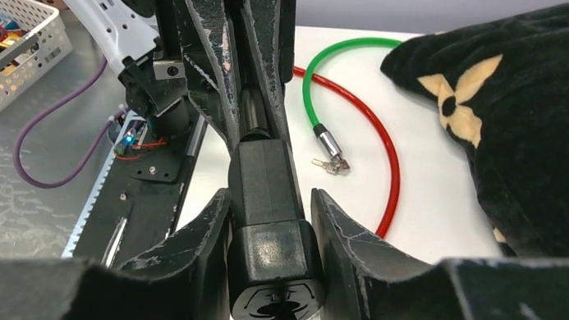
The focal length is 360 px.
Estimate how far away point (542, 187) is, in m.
0.373
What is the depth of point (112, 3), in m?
0.408
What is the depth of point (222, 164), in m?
0.522
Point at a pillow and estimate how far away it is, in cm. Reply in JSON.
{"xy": [522, 75], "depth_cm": 41.4}
